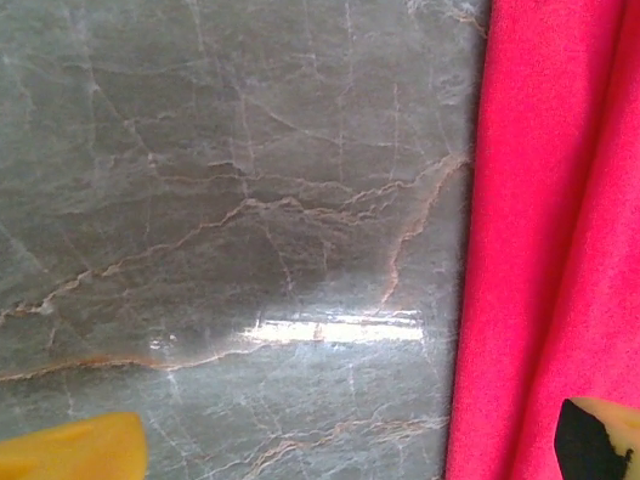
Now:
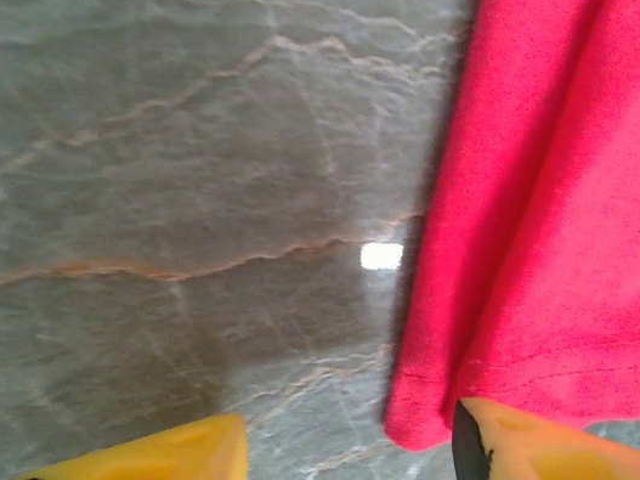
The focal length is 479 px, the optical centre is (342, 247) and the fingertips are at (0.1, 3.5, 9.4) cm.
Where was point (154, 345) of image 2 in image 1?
[152, 420]
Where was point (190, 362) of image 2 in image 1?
[179, 434]
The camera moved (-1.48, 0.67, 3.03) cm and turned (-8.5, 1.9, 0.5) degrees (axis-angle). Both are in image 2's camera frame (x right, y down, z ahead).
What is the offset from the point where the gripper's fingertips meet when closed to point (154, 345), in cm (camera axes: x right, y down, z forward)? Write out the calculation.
In image 1: (152, 420)
Lens distortion: small
Without the rotation = (152, 420) rotated by (8.5, -1.9, -0.5) degrees = (143, 347)
Parallax in x = 143 - 154 = -11 px
Pixels from centre = 143 - 342 = -199 px
Depth = (focal length * move right - pixels from centre * move ahead) / parallax = (479 * (-1.48) - (-199) * 3.03) / (-11) = (-708.92 - (-602.97)) / (-11) = -105.95 / (-11) = 9.6 cm
Right of the camera = (x - centre x) * depth / focal length = (154 - 342) * 9.6 / 479 = -3.8 cm
Down from the camera = (y - centre y) * depth / focal length = (345 - 247) * 9.6 / 479 = 2.0 cm
Offset = (right, down, depth) - fingertips = (-3.8, 2.0, 9.6) - (0.1, 3.5, 9.4) = (-3.9, -1.5, 0.2) cm
Is that point where the fingertips would close? maybe
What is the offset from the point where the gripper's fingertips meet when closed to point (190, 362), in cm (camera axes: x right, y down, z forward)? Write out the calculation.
In image 1: (179, 434)
Lens distortion: small
Without the rotation = (179, 434) rotated by (8.5, -1.9, -0.5) degrees = (170, 359)
Parallax in x = 170 - 190 = -20 px
Pixels from centre = 170 - 342 = -172 px
Depth = (focal length * move right - pixels from centre * move ahead) / parallax = (479 * (-1.48) - (-172) * 3.03) / (-20) = (-708.92 - (-521.16)) / (-20) = -187.76 / (-20) = 9.4 cm
Right of the camera = (x - centre x) * depth / focal length = (190 - 342) * 9.4 / 479 = -3.0 cm
Down from the camera = (y - centre y) * depth / focal length = (362 - 247) * 9.4 / 479 = 2.3 cm
Offset = (right, down, depth) - fingertips = (-3.0, 2.3, 9.4) - (0.1, 3.5, 9.4) = (-3.1, -1.2, 0.0) cm
Is that point where the fingertips would close? maybe
